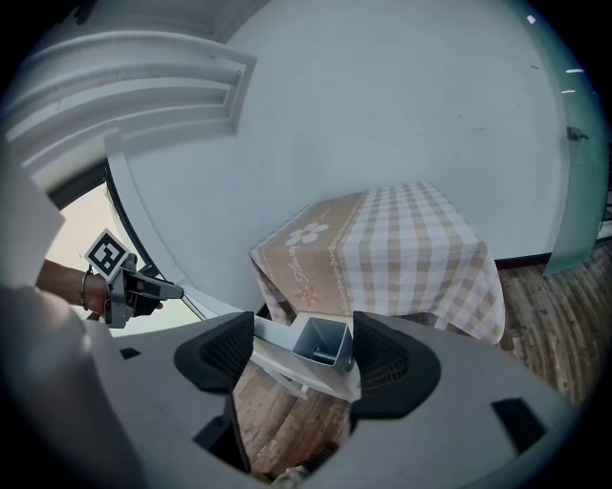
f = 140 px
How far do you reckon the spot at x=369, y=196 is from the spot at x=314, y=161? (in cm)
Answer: About 47.6 cm
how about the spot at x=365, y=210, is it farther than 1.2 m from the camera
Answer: Nope
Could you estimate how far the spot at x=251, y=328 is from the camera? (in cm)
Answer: About 8.3 cm
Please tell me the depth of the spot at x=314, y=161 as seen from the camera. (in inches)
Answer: About 36.3 in
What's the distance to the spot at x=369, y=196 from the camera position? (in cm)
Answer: About 69.5 cm
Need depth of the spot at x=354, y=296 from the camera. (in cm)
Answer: About 44.4 cm
